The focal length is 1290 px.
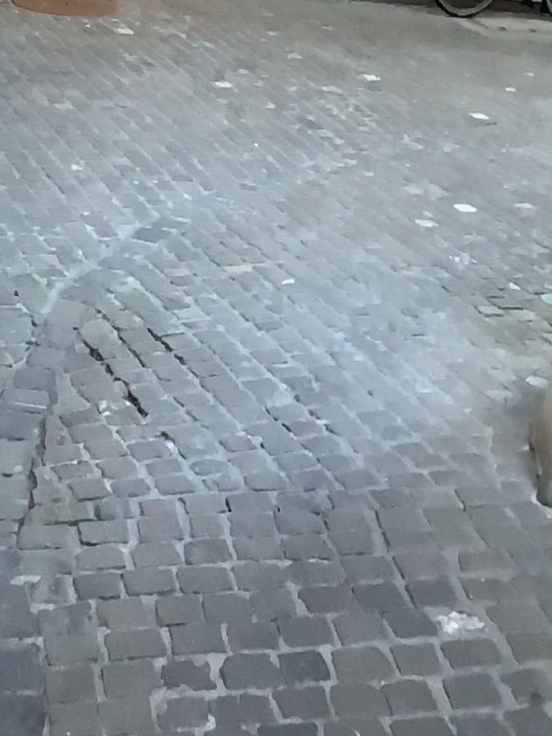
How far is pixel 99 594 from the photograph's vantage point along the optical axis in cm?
249

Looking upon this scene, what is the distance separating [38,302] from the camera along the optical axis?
13.1 feet

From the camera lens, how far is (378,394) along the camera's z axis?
138 inches

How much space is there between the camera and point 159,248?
15.0ft

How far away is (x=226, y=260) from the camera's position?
14.8 ft

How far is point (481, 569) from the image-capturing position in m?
2.64

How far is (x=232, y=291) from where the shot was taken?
4.23m

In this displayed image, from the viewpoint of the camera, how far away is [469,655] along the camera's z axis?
2.36 meters

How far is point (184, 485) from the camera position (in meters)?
2.94
